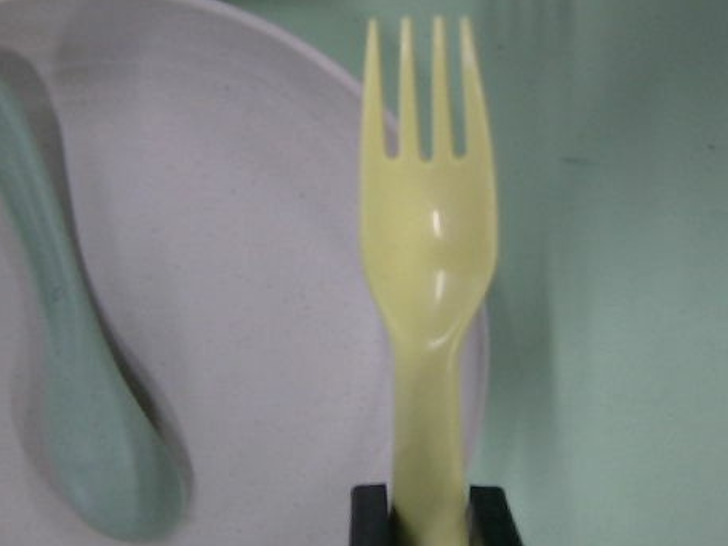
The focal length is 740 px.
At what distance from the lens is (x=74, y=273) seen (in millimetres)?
213

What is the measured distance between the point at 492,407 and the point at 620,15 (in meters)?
0.122

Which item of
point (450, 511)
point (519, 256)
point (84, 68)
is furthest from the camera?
point (519, 256)

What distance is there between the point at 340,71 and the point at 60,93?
80 mm

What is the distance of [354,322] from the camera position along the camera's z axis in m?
0.223

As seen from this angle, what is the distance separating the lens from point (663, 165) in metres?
0.218

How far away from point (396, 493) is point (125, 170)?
12.0 centimetres

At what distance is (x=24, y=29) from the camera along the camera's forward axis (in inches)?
7.44

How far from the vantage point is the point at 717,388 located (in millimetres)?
234

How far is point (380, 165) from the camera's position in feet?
0.504

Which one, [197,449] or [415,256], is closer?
[415,256]

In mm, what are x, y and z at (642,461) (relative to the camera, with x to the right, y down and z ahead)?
(90, 61, 240)

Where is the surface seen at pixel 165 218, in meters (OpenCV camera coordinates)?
(-0.057, -0.016, 0.214)

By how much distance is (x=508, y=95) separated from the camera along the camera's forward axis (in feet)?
0.693

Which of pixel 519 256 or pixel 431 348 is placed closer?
pixel 431 348

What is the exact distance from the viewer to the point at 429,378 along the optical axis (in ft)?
0.492

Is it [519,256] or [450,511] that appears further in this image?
[519,256]

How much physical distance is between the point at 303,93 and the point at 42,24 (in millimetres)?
68

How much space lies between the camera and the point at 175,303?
0.721 ft

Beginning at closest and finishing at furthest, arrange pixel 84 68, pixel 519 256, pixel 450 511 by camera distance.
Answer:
pixel 450 511 < pixel 84 68 < pixel 519 256

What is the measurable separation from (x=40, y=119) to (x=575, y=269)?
16.0 cm

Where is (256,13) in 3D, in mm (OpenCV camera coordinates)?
(-29, -71, 203)

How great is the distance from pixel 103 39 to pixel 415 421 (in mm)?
128
